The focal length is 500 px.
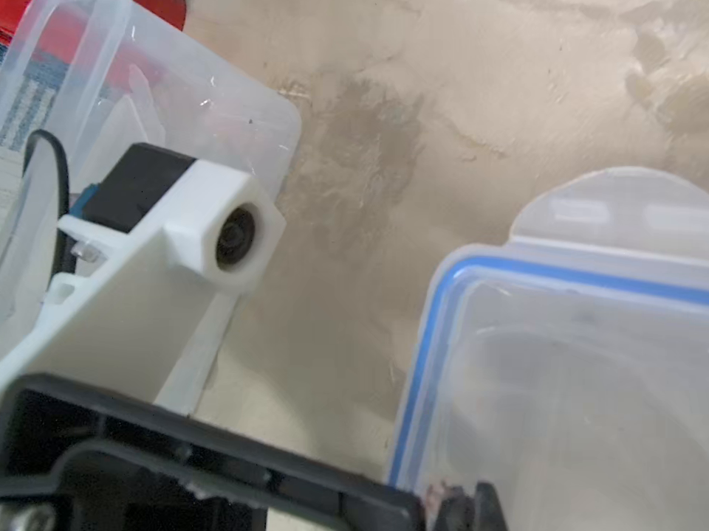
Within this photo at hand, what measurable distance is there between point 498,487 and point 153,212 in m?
0.121

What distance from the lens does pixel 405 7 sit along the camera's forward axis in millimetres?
245

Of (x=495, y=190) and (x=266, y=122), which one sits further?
(x=266, y=122)

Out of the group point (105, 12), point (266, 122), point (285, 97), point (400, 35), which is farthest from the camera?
point (285, 97)

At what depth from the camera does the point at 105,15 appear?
0.213 m

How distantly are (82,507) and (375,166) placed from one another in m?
0.166

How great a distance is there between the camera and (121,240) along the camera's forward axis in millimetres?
140

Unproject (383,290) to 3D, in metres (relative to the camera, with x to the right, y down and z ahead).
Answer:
(0.014, 0.009, 0.213)

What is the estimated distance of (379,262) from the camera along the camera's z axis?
21.8 cm

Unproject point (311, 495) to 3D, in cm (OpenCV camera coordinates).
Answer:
(-0.7, 4.1, 10.2)

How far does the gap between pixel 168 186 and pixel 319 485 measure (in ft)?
0.287

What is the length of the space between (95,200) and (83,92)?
3.27 inches

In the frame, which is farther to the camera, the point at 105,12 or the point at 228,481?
the point at 105,12

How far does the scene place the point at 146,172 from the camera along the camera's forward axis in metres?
0.154

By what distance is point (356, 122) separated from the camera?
252 millimetres

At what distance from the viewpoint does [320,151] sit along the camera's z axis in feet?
0.878

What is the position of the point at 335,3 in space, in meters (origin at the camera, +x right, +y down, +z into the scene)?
(-0.009, -0.142, 0.293)

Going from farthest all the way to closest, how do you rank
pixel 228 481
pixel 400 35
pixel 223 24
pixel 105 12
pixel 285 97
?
pixel 223 24 > pixel 285 97 > pixel 400 35 > pixel 105 12 > pixel 228 481

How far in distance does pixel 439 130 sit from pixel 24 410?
15.9cm

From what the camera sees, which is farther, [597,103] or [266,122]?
[266,122]

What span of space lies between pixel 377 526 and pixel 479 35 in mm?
181

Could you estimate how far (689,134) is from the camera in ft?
0.433

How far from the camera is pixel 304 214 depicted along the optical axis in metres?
0.264
